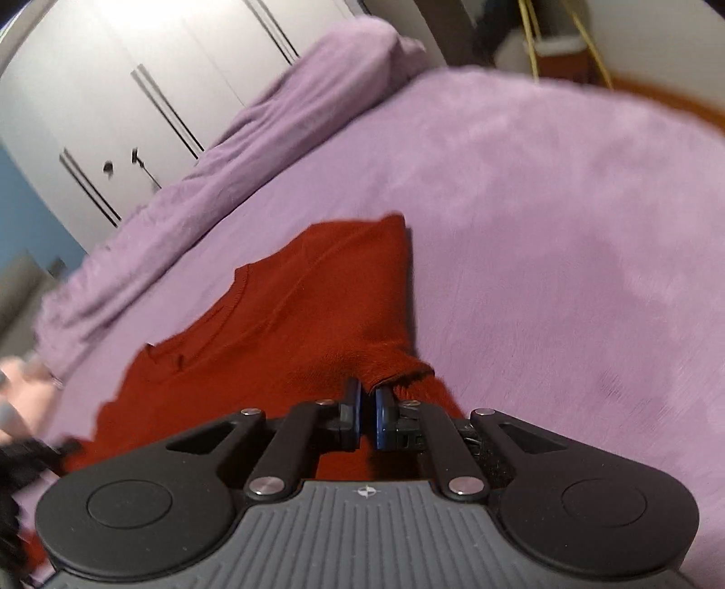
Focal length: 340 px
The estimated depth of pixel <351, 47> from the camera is 57.9 centimeters.
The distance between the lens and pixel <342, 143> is 52.6 centimeters.
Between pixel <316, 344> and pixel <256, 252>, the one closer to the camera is pixel <316, 344>.
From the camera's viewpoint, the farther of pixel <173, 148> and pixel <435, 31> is pixel <435, 31>.
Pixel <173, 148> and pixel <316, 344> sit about 216.8 centimeters from each other.
